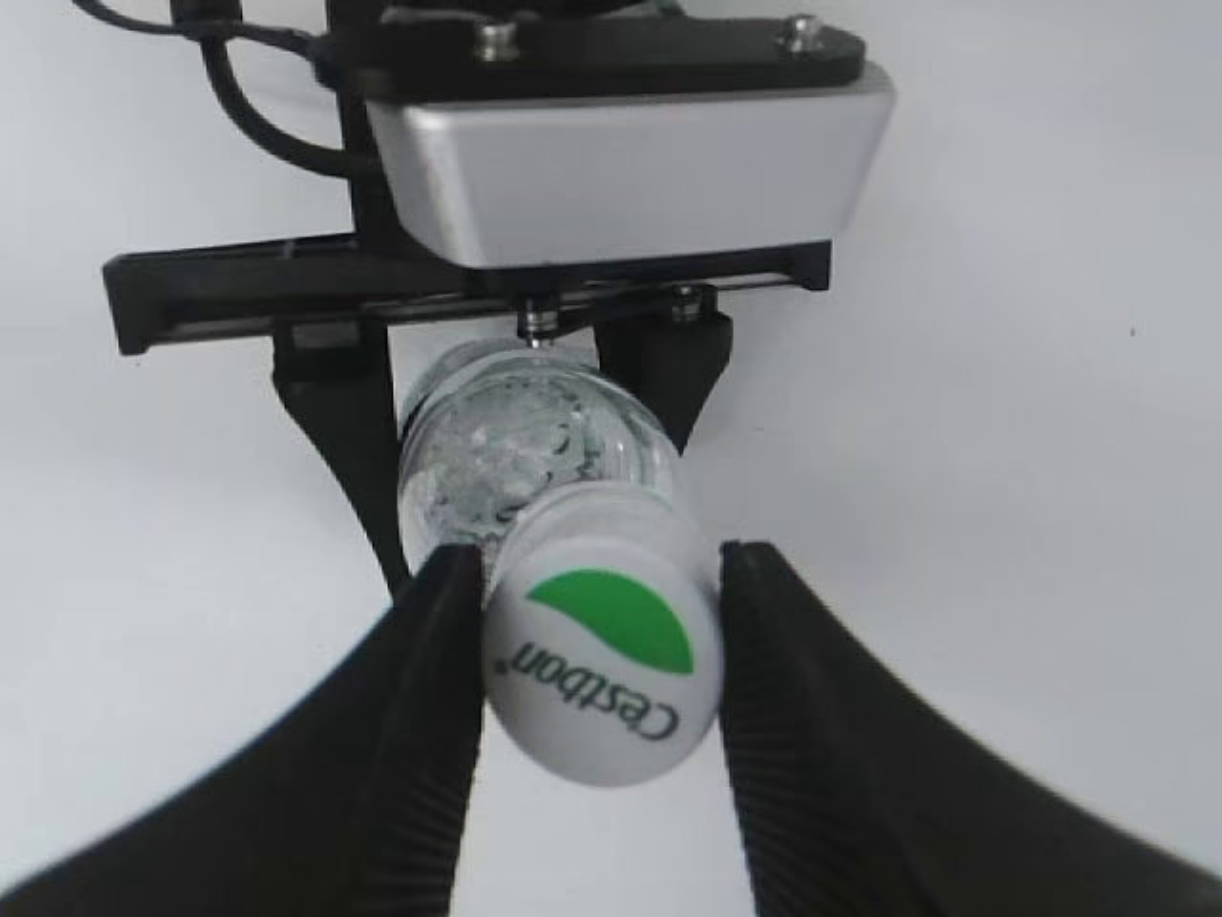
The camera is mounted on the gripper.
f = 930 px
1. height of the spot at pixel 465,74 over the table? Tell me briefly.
Relative to the table, the height of the spot at pixel 465,74 is 0.167 m.
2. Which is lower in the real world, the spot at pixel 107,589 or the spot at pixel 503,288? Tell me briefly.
The one that's lower is the spot at pixel 107,589.
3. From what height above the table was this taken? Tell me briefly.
The camera is 0.291 m above the table.
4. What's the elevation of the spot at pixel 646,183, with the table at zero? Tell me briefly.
Measured up from the table, the spot at pixel 646,183 is at 0.163 m.
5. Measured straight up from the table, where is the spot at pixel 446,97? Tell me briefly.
Relative to the table, the height of the spot at pixel 446,97 is 0.166 m.
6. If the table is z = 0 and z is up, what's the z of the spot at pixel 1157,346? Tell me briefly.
The spot at pixel 1157,346 is 0.000 m above the table.
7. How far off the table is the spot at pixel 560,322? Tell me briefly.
The spot at pixel 560,322 is 0.091 m above the table.
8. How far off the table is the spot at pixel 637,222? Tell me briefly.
Measured up from the table, the spot at pixel 637,222 is at 0.160 m.
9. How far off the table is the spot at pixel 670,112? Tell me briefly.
The spot at pixel 670,112 is 0.167 m above the table.
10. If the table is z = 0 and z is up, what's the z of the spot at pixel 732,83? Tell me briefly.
Measured up from the table, the spot at pixel 732,83 is at 0.164 m.
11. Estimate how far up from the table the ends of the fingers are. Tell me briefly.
The tool tip's height over the table is 0.174 m.
